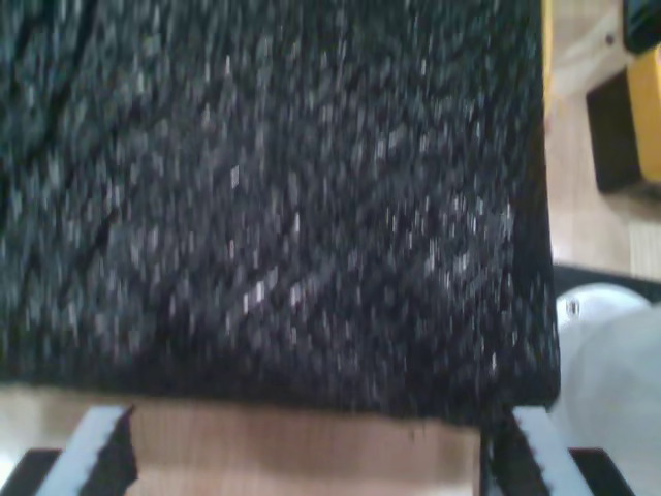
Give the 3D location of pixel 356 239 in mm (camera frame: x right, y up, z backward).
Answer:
(9, 5, -225)

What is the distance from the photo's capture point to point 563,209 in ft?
1.236

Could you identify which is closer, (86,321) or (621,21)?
(86,321)

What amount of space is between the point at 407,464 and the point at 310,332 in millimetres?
140

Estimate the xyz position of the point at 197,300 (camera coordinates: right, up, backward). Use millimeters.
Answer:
(-44, -15, -205)

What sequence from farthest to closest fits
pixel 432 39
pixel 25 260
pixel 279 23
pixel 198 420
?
1. pixel 198 420
2. pixel 432 39
3. pixel 279 23
4. pixel 25 260

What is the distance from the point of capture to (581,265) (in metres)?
0.372

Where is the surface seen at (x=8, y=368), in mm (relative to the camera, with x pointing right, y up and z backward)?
(-97, -35, -191)

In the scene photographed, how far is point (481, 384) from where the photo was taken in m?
0.234

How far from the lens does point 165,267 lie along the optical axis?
8.01 inches

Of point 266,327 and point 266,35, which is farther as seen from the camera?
point 266,35

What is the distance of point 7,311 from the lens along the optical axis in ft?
0.623

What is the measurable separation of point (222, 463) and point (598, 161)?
277 millimetres

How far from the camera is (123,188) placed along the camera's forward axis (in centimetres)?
20.5

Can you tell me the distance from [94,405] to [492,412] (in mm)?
171

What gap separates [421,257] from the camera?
0.760 feet

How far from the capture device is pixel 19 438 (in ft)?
0.881

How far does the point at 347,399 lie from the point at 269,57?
4.98 inches

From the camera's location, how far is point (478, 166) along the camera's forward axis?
25.2cm

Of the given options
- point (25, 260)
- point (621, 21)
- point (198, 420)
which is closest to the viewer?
point (25, 260)

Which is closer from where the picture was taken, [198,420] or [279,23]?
[279,23]

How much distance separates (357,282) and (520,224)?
0.252 feet

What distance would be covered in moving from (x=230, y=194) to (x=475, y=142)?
0.342 feet
